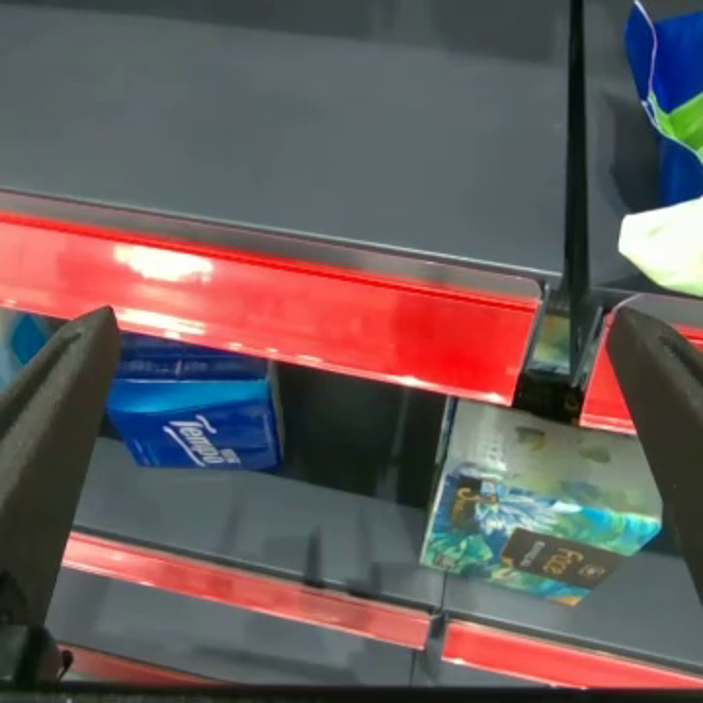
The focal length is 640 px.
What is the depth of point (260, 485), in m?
0.634
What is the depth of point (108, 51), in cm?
30.4
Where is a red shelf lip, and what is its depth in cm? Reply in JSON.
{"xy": [483, 647], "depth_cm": 55.2}
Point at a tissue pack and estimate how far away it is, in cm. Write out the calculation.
Position in the image: (543, 514)
Edge pixels: (439, 483), (654, 534)
Size in the image = √((654 - 439)² + (534 - 483)²) = 221 px
Actual size ≈ 13.9 cm
Depth = focal length × actual size / size in the image = 640 × 13.9 / 221 = 40.3 cm
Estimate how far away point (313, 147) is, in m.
0.263
